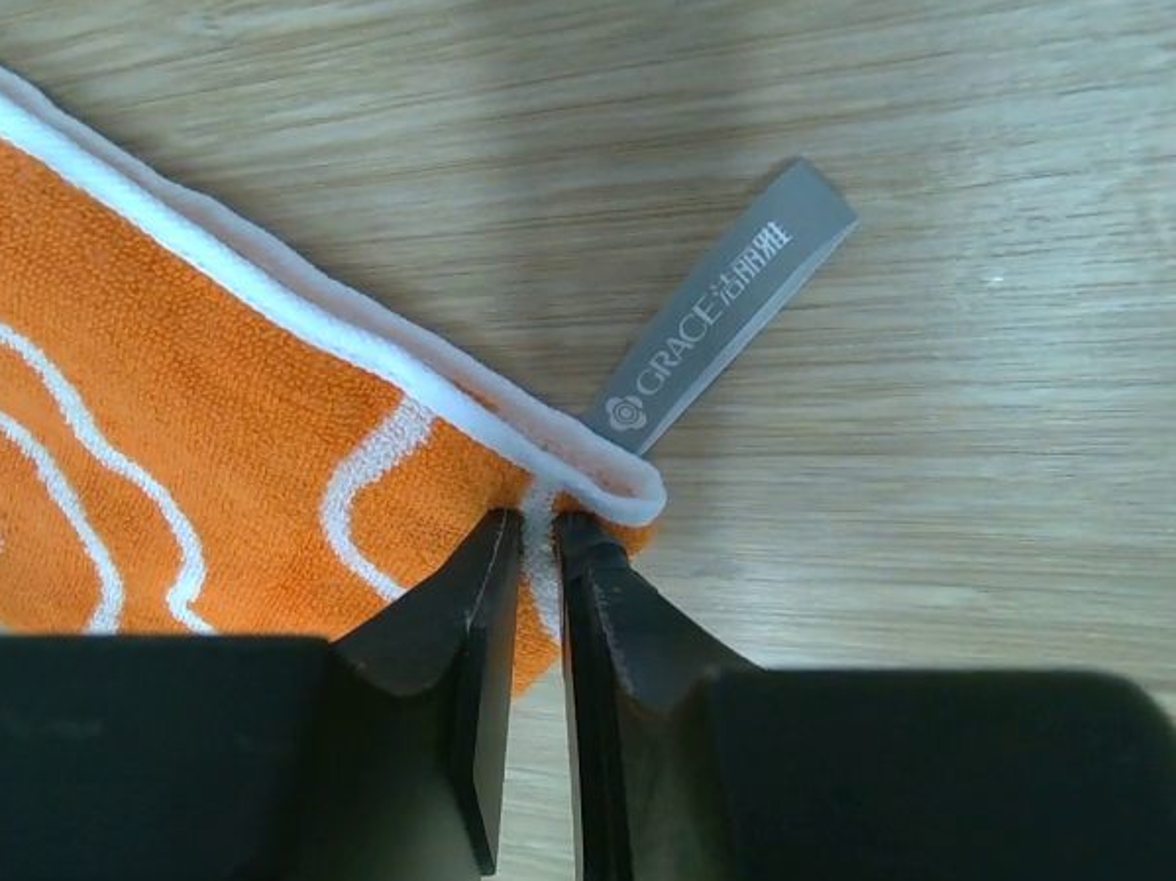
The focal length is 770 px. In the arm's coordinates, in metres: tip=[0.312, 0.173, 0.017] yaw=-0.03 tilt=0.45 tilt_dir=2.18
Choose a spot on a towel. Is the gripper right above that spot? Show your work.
Towel: at (183, 436)
Where the gripper would land: (536, 529)
Gap right in the image ≈ -0.069 m
Gap up in the image ≈ 0.015 m
Image right, in the arm's axes = (cos(yaw), sin(yaw)) = (cos(-0.03), sin(-0.03)) = (1.000, -0.030)
Image up, in the arm's axes = (-sin(yaw), cos(yaw)) = (0.030, 1.000)
Move = gap right * image right + gap up * image up = -0.069 * (1.000, -0.030) + 0.015 * (0.030, 1.000) = (-0.069, 0.017) m
Goal = tip + move = (0.312, 0.173) + (-0.069, 0.017) = (0.243, 0.190) m
Distance to move = sqrt((-0.069)^2 + 0.017^2) = 0.071 m
Lined up (within 0.02 m)? 0.071 >= 0.02, so no
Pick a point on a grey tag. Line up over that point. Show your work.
Grey tag: at (798, 222)
Where the gripper would land: (536, 529)
Gap right in the image ≈ 0.039 m
Gap up in the image ≈ 0.062 m
Image right, in the arm's axes = (cos(yaw), sin(yaw)) = (cos(-0.03), sin(-0.03)) = (1.000, -0.030)
Image up, in the arm's axes = (-sin(yaw), cos(yaw)) = (0.030, 1.000)
Move = gap right * image right + gap up * image up = 0.039 * (1.000, -0.030) + 0.062 * (0.030, 1.000) = (0.041, 0.061) m
Goal = tip + move = (0.312, 0.173) + (0.041, 0.061) = (0.353, 0.234) m
Distance to move = sqrt(0.041^2 + 0.061^2) = 0.073 m
Lined up before moving (within 0.02 m)? 0.073 >= 0.02, so no
